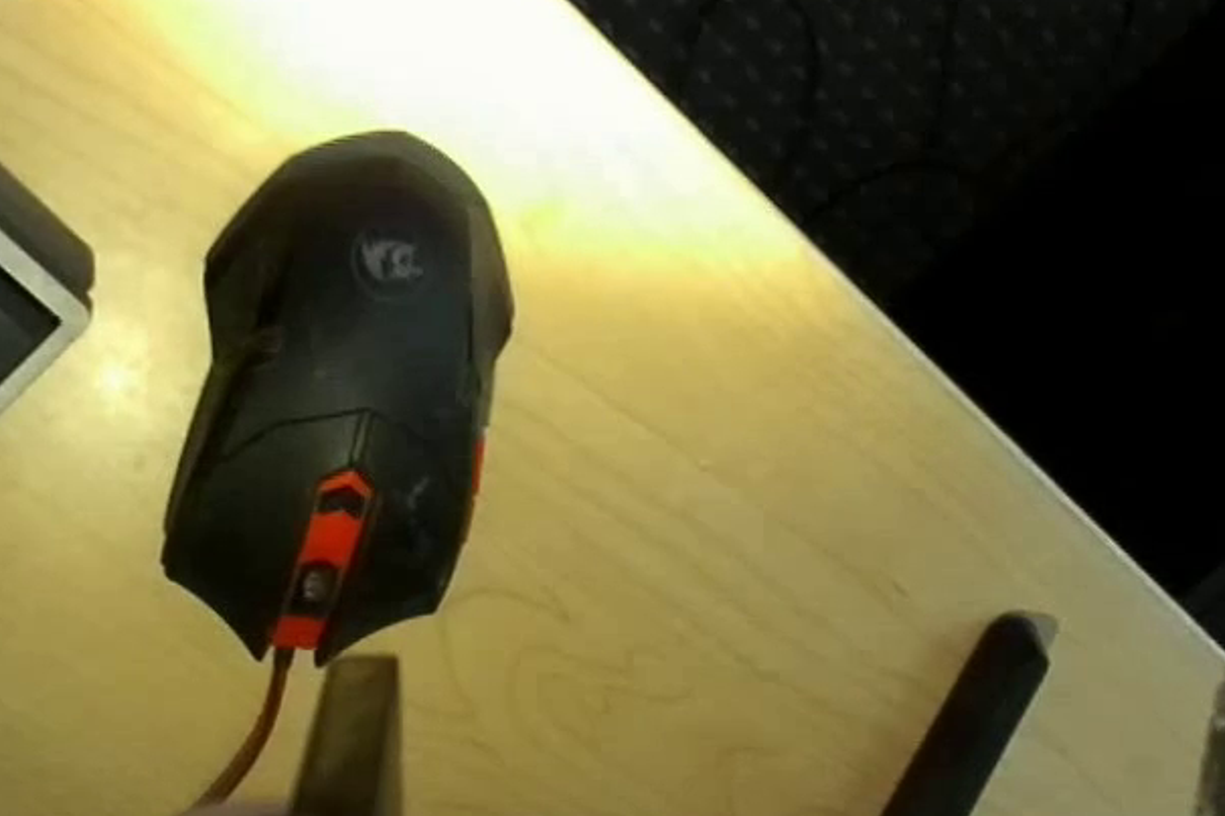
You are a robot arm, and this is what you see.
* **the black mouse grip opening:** 6.2 cm.
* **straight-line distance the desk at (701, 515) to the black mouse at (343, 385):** 11.7 cm.
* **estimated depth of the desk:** 38.8 cm.
